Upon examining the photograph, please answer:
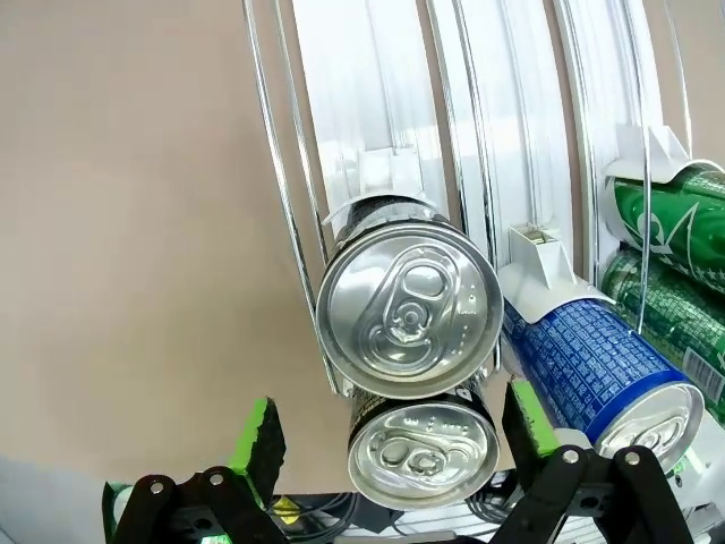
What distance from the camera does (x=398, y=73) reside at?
0.196 m

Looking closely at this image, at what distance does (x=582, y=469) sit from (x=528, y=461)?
0.023 meters

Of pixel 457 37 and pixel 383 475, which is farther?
pixel 457 37

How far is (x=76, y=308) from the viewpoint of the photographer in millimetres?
252

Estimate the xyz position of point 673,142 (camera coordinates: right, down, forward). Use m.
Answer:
(0.164, -0.071, 0.163)

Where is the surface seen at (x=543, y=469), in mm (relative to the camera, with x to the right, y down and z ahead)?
(44, 47, 85)

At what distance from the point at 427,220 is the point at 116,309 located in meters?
0.238

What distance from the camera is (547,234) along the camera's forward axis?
0.206 metres

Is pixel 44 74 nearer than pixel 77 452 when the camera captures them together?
Yes

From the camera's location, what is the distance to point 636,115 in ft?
0.643

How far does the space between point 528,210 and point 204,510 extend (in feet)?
0.686

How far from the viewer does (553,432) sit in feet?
0.354

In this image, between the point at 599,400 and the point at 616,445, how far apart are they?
0.64 inches

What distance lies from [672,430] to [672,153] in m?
0.141

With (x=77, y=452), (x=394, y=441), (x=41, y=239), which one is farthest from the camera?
(x=77, y=452)

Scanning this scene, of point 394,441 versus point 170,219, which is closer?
point 394,441

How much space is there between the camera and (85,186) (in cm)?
22.3

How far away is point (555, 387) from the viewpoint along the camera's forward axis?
13.7cm

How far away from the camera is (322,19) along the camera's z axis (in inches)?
7.35

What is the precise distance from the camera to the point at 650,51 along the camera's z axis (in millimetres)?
182

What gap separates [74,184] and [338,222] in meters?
0.182

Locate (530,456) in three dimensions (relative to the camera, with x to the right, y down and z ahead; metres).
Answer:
(0.048, 0.051, 0.101)

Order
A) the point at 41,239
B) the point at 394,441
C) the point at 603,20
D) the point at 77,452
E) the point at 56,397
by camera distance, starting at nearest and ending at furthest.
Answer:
the point at 394,441 < the point at 603,20 < the point at 41,239 < the point at 56,397 < the point at 77,452
